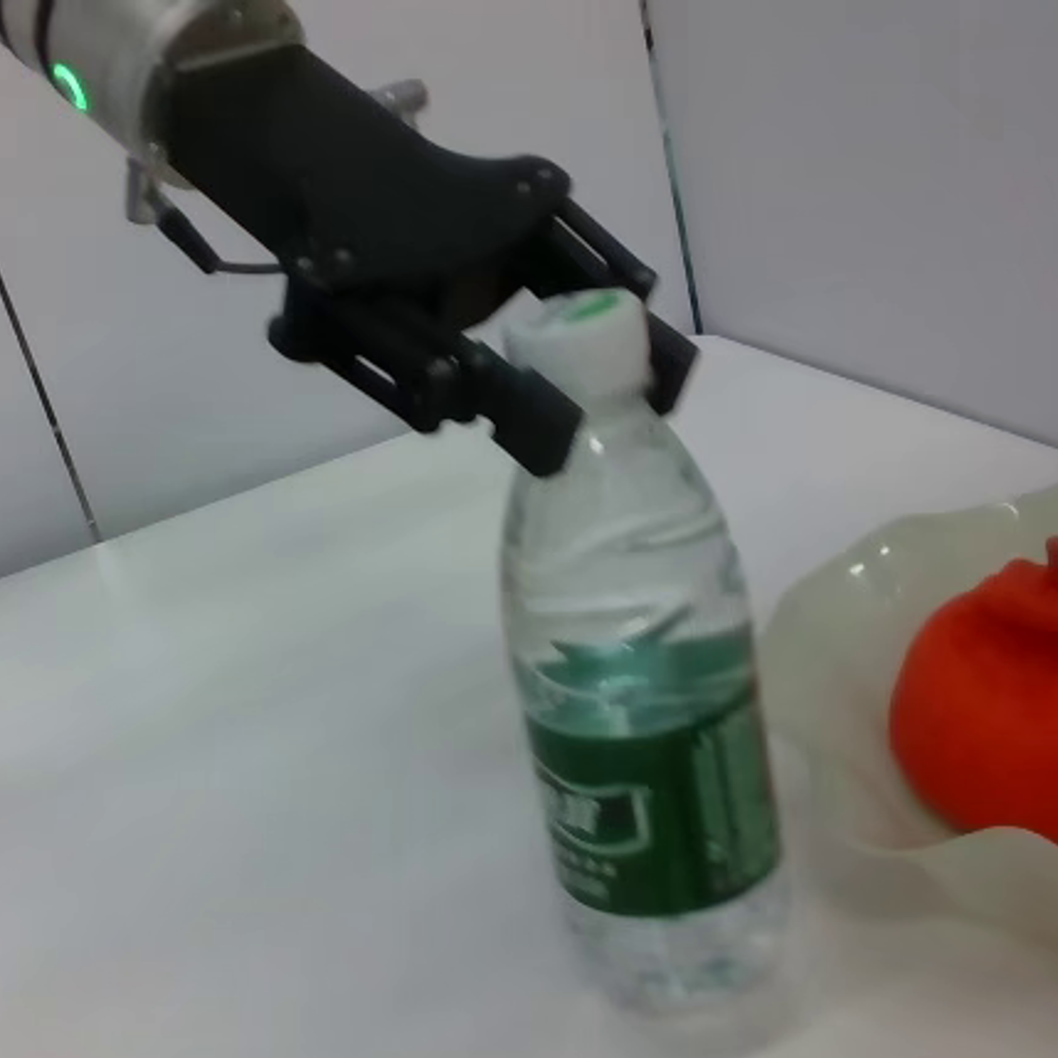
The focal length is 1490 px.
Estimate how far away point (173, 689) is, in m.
0.675
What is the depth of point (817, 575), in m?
0.489
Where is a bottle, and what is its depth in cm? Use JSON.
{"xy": [627, 610], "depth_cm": 35.2}
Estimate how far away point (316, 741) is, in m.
0.600
